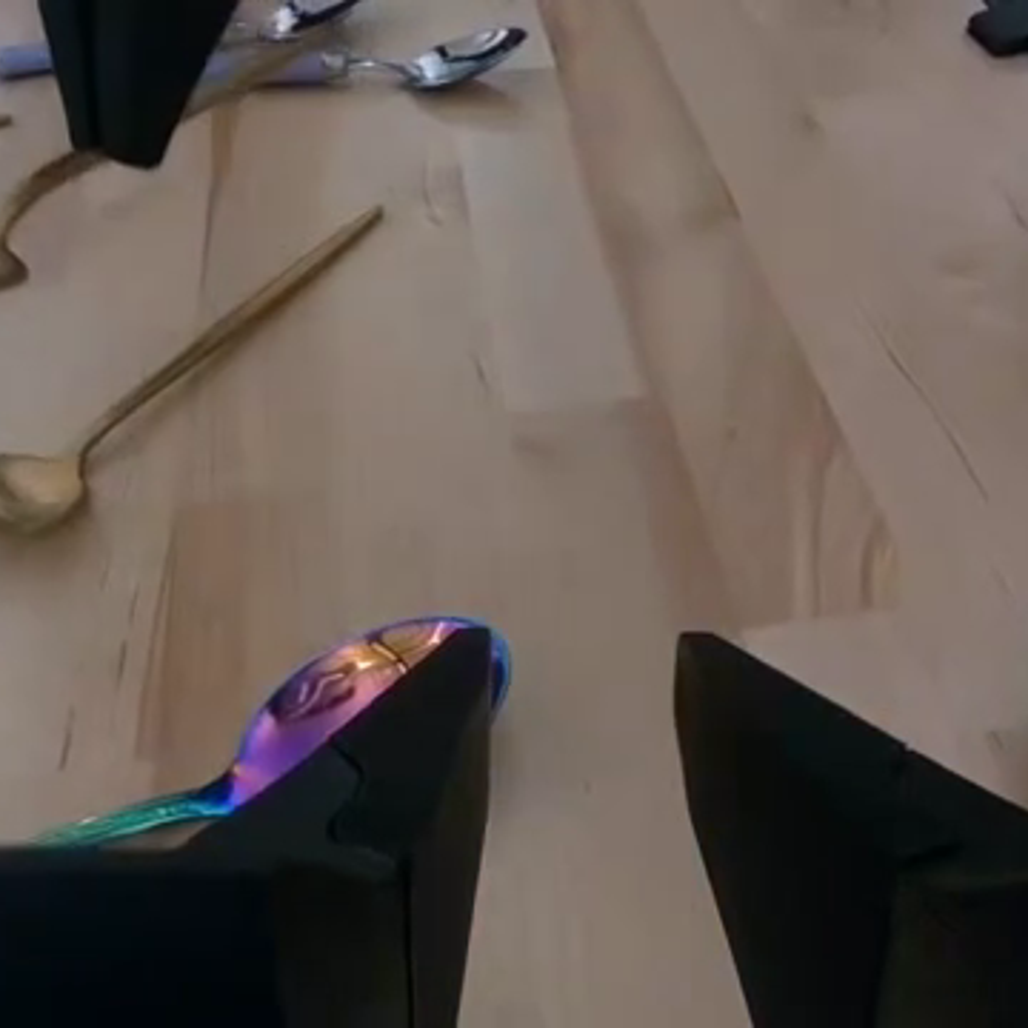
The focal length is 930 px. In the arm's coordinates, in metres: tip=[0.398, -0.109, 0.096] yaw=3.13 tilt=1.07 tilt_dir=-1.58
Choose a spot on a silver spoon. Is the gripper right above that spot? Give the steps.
Silver spoon: pixel (15, 61)
Where the gripper would land: (579, 940)
Error right in the picture ≈ -0.218 m
Error up in the picture ≈ 0.340 m
Picture right, in the arm's axes = (cos(yaw), sin(yaw)) = (cos(3.13), sin(3.13)) = (-1.000, 0.012)
Picture up, in the arm's axes = (-sin(yaw), cos(yaw)) = (-0.012, -1.000)
Move = error right × picture right + error up × picture up = -0.218 × (-1.000, 0.012) + 0.340 × (-0.012, -1.000) = (0.214, -0.343) m
Target = tip + move = (0.398, -0.109) + (0.214, -0.343) = (0.612, -0.452) m
Length of the move = √(0.214² + (-0.343)²) = 0.404 m
Lined up (within 0.02 m)? 0.404 ≥ 0.02, so no
